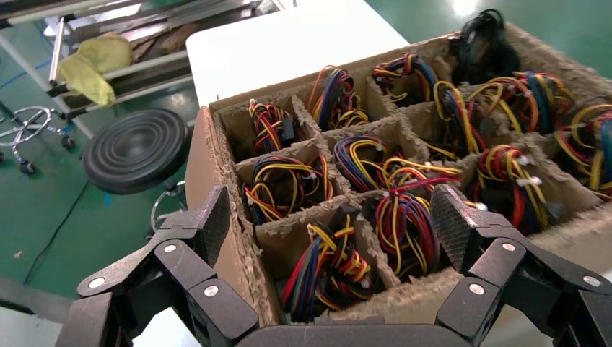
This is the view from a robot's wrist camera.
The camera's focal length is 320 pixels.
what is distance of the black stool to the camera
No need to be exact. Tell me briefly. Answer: Looks like 98 cm.
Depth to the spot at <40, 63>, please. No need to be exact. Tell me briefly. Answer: Close to 212 cm.
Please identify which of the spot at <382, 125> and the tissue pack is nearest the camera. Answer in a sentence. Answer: This image doesn't seem to have a tissue pack in it.
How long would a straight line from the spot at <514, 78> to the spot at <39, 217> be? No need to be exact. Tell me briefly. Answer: Looks like 207 cm.
